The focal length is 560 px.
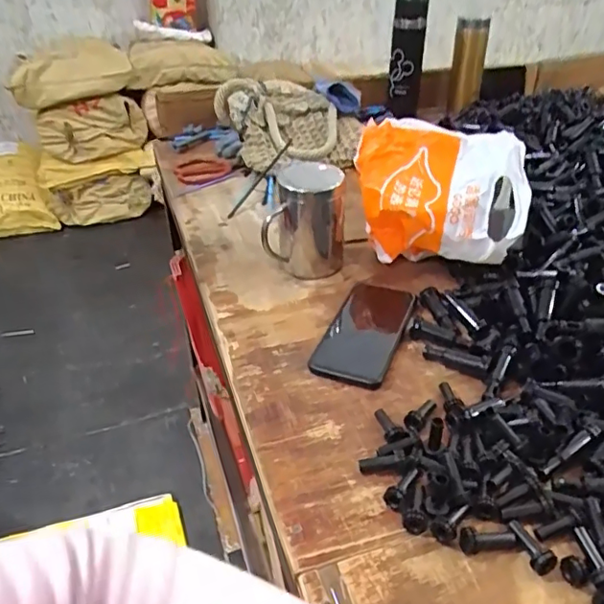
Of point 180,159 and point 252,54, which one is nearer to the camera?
point 180,159

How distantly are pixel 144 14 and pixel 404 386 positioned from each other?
2.218m

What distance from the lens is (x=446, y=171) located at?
644mm

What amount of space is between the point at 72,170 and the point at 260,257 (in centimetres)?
168.6

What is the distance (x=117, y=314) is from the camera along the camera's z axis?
182.6 centimetres

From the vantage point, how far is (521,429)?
1.545 ft

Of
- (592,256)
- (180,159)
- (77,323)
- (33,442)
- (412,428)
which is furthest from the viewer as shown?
(77,323)

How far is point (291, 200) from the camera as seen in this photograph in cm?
64.2

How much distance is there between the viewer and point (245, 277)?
2.280ft

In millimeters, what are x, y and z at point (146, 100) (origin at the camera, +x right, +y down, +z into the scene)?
(-574, -743, 2066)

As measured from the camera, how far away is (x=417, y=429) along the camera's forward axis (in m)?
0.483

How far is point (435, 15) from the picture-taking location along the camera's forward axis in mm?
2610

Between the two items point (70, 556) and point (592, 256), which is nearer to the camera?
point (70, 556)

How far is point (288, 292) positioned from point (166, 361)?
1.024 m

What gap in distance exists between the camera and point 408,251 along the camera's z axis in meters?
0.693

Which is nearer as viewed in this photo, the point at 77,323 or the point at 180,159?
the point at 180,159

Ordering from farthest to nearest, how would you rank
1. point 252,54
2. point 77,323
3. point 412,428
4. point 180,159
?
point 252,54, point 77,323, point 180,159, point 412,428

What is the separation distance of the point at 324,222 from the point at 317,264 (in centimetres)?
5.3

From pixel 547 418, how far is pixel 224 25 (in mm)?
2459

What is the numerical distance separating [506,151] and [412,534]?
16.73 inches

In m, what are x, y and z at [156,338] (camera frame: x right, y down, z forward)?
(-0.440, 0.112, 1.701)

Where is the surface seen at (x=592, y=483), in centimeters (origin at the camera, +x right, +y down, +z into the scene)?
(22.1, 13.8, 42.7)

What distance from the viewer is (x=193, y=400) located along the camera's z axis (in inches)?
57.86
